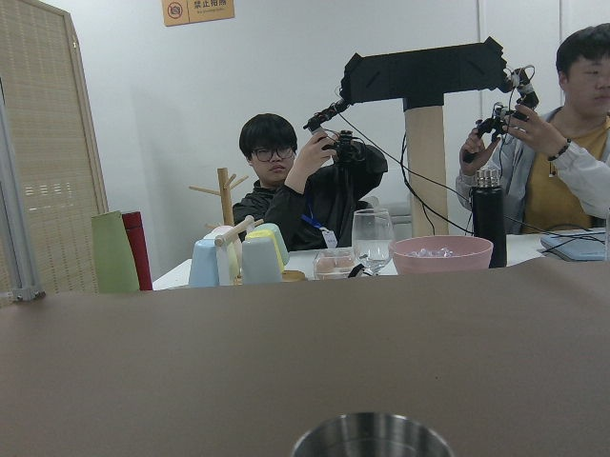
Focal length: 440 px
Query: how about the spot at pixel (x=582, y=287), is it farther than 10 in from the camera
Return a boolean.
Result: true
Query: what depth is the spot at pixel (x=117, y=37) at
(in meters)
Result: 2.501
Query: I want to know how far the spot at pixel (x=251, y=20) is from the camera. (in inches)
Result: 95.9
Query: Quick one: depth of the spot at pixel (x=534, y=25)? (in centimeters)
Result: 232.5
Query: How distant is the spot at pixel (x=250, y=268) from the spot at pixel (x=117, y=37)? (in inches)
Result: 90.0
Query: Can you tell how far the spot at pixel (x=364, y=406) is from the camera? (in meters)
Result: 0.357
